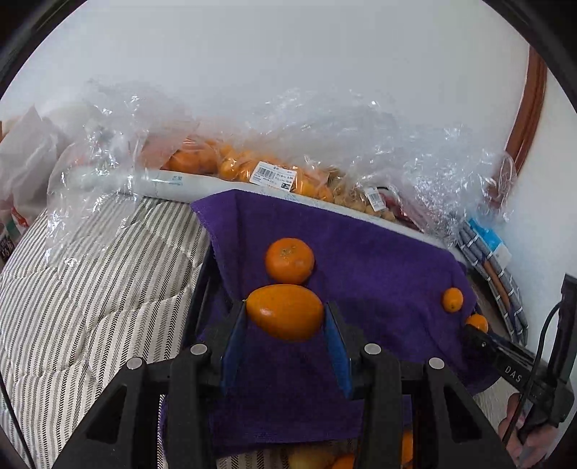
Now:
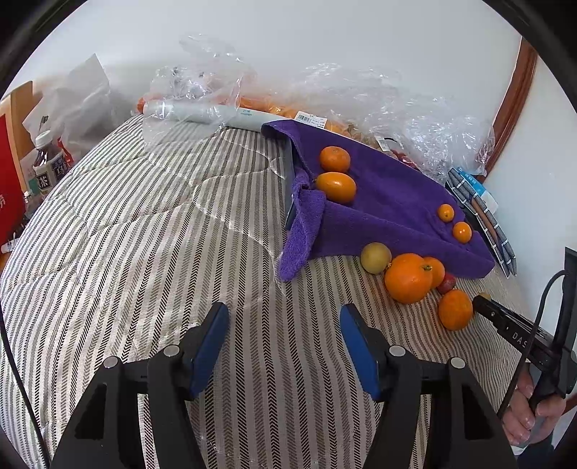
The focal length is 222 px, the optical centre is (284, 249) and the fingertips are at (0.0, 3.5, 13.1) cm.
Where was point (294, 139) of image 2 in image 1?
[214, 243]
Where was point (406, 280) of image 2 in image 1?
out of view
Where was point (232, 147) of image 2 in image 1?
[149, 245]
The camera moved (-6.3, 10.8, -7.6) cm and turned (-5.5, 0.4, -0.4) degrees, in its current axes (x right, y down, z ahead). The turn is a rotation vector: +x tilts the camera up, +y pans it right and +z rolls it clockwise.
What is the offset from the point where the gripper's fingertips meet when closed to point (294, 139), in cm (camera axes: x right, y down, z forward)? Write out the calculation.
Match in image 1: (214, 243)
Lens distortion: too large to triangulate
Estimated depth: about 23.5 cm
Right of the camera: about 1.1 cm
Down from the camera: about -12.8 cm
From the fingertips = (right, down, depth) - fingertips = (1.1, -12.8, 23.5) - (0.0, 3.5, 13.1) = (1.1, -16.3, 10.4) cm
Would closing now pinch that exact spot? no
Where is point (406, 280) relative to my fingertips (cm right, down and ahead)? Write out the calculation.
Match in image 1: out of view, so can't triangulate
Estimated depth: about 14.9 cm
Right of the camera: about 9.2 cm
Down from the camera: about 2.3 cm
From the fingertips = (right, down, depth) - fingertips = (9.2, 2.3, 14.9) - (0.0, 3.5, 13.1) = (9.2, -1.2, 1.8) cm
Would closing now pinch that exact spot? no
